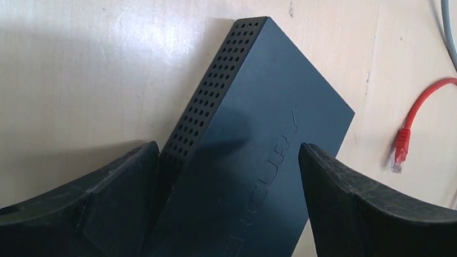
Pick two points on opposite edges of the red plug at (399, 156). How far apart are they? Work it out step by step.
Actual size ~ 4.3 cm
Endpoints: (397, 173), (404, 127)
Apparent size = sqrt((404 - 397)**2 + (173 - 127)**2) = 47 px
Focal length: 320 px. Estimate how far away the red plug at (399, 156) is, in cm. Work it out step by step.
Depth = focal length * actual size / apparent size = 320 * 4.3 / 47 = 29.3 cm
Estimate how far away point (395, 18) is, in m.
0.270
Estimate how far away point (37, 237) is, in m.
0.064
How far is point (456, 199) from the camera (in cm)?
45.1
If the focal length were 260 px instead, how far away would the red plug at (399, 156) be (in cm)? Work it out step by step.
Depth = focal length * actual size / apparent size = 260 * 4.3 / 47 = 23.8 cm
